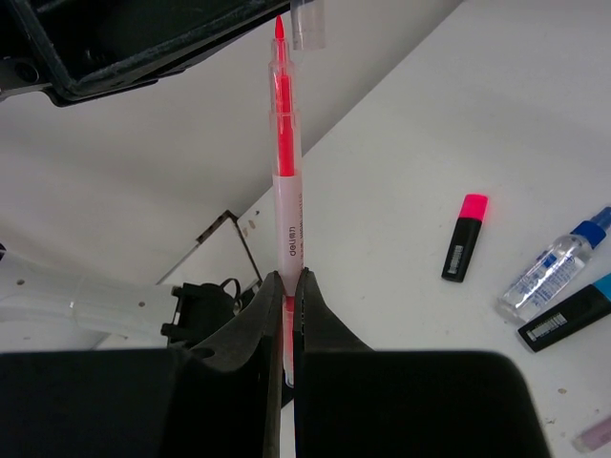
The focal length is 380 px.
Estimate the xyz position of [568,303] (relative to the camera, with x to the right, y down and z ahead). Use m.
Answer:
(0.226, 0.063, 0.323)

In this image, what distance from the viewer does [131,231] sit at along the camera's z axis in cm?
70.9

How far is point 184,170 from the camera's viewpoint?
2.232ft

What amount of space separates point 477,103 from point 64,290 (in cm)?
55.8

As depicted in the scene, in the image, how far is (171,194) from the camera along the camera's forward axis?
697mm

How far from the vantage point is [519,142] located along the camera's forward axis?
0.444 m

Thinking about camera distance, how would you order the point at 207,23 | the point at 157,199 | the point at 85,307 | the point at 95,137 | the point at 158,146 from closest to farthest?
the point at 207,23, the point at 85,307, the point at 95,137, the point at 158,146, the point at 157,199

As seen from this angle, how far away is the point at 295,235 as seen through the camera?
0.427 feet

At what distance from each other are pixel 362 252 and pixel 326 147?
0.815 ft

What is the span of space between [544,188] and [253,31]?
1.555 ft

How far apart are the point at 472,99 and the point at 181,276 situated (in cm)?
59.5

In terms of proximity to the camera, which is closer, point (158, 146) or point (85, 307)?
point (85, 307)

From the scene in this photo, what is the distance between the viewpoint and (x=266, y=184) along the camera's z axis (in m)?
0.756

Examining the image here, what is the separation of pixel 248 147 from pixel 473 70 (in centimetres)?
39.1

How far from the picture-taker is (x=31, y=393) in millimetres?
32

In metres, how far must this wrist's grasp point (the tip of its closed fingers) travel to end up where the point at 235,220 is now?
0.604

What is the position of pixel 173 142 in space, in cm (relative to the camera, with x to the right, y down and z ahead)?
(-23.0, -15.3, 64.5)

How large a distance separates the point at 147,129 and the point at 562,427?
2.142 ft

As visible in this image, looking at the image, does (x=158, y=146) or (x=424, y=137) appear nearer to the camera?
(x=424, y=137)

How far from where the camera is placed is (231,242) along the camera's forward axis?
2.290 feet

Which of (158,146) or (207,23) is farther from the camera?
(158,146)

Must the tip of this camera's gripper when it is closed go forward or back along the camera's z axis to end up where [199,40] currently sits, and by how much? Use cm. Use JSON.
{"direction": "back", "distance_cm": 3.7}

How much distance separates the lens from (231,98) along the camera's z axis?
639mm

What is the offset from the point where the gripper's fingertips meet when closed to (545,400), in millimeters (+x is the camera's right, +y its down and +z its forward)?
(203, 121, 160)

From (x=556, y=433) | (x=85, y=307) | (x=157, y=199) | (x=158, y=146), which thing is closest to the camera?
(x=556, y=433)

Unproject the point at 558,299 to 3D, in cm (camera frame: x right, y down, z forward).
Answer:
(22.7, 6.1, 33.7)

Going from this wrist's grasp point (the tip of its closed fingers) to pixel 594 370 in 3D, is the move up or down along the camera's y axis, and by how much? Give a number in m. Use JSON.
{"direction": "down", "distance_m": 0.093}
